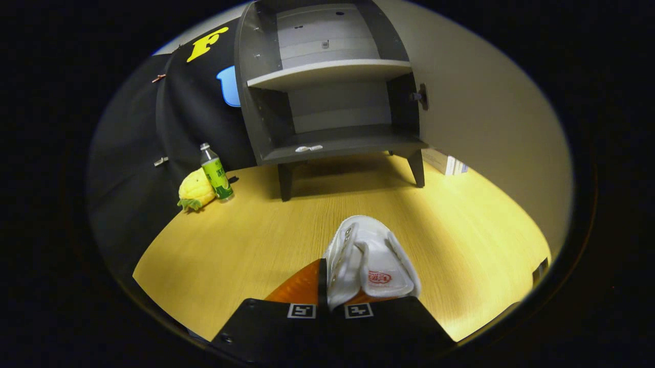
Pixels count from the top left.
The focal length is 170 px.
1. the depth at the pale shelf near column 327, row 71?
A: 38.6 centimetres B: 59.2 centimetres C: 16.4 centimetres D: 25.2 centimetres
D: 25.2 centimetres
2. Is it the case that the green-labelled bottle near column 216, row 173 lies farther from the camera than the spot at column 224, row 96?
A: Yes B: No
B: No
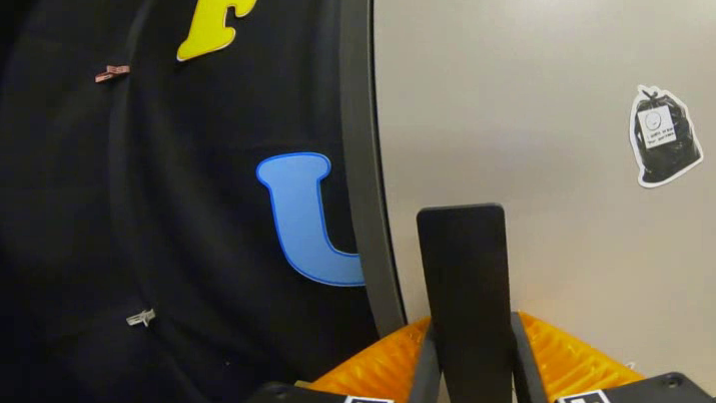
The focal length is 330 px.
3. the depth at the spot at column 348, row 311?
A: 61.1 centimetres B: 38.1 centimetres
A: 61.1 centimetres
